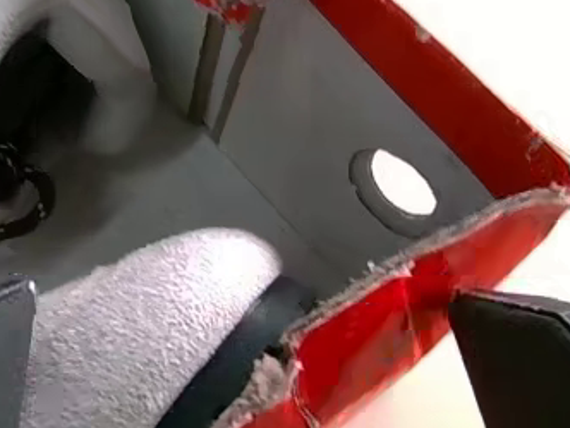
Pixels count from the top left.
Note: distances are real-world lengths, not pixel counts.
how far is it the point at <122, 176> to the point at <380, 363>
Somewhere around 102 mm.
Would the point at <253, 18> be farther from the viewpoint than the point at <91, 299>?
yes
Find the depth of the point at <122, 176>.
Looks like 180 mm.
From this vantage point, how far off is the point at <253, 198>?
186 mm from the camera.
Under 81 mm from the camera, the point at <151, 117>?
no
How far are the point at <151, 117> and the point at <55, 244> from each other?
Around 46 mm.
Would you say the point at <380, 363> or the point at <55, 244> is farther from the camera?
That's the point at <55, 244>.
